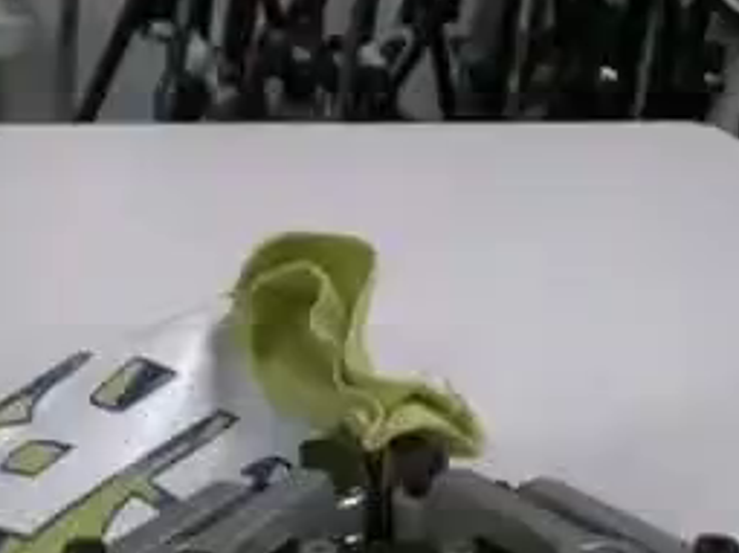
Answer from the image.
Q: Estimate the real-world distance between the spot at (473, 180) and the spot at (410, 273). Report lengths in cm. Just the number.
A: 15.6
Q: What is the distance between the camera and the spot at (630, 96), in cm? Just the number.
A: 160.0
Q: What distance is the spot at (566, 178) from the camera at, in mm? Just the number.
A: 677
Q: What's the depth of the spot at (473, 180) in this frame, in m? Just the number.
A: 0.637
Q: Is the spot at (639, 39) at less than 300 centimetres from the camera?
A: yes
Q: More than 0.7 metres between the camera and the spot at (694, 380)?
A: no
